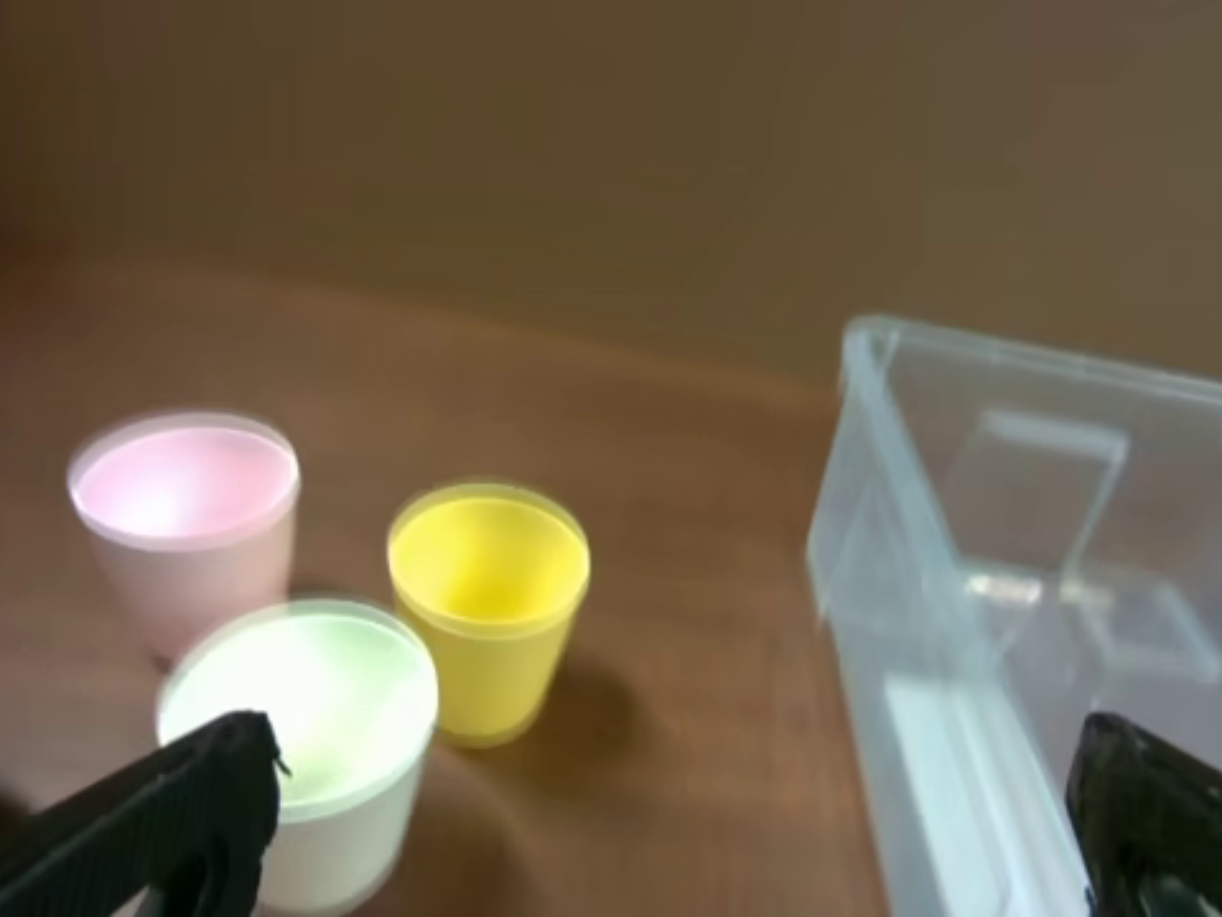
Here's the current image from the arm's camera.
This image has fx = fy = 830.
Physically, the yellow cup near (487, 543) is about 10.3 centimeters in length.
The yellow cup near (487, 543) has a depth from the camera of 35.6 centimeters.
The Euclidean distance from the pink cup near (182, 480) to the yellow cup near (487, 543) measures 12.6 centimeters.
